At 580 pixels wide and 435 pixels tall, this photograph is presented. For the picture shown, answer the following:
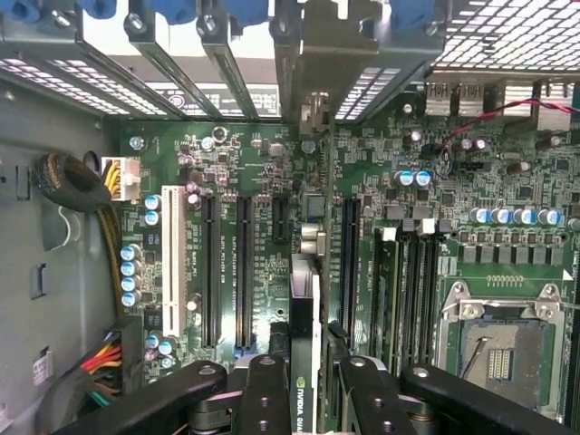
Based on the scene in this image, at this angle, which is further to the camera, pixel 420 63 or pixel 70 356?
pixel 70 356

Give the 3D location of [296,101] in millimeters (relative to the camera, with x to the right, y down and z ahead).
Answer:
(3, -54, 161)

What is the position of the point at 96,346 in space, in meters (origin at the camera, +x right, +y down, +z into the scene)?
(-0.101, 0.066, 0.185)

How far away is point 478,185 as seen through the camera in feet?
0.692

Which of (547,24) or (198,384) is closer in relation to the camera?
(198,384)

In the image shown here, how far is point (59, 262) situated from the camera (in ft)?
0.555

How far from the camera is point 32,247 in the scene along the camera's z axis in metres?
0.152

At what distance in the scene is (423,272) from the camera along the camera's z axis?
0.697 feet

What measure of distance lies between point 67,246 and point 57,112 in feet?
0.209

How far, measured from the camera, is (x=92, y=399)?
0.593ft

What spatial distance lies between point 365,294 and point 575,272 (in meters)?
0.129

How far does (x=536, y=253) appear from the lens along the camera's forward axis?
21.1cm

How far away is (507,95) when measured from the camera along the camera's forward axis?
0.179m

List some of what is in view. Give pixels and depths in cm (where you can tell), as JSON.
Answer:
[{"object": "green motherboard", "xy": [236, 180], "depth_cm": 21.2}, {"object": "gpu", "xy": [304, 316]}]

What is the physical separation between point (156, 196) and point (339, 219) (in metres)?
0.108

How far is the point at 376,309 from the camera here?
0.216 m

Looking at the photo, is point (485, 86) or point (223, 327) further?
point (223, 327)

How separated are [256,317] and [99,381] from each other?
0.089 metres
